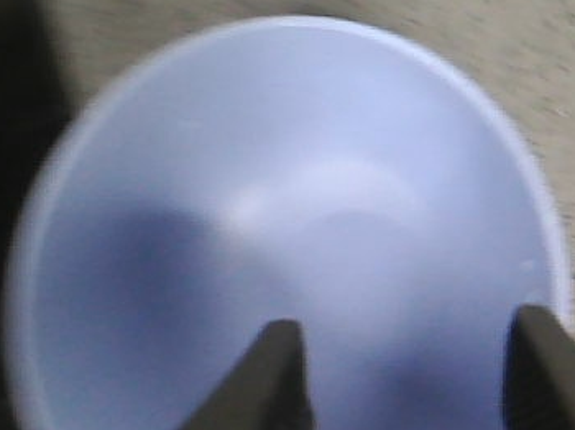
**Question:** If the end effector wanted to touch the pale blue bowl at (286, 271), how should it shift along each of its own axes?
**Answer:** left 40 mm, then down 64 mm, then forward 145 mm

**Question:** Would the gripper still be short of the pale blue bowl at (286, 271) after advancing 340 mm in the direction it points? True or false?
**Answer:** false

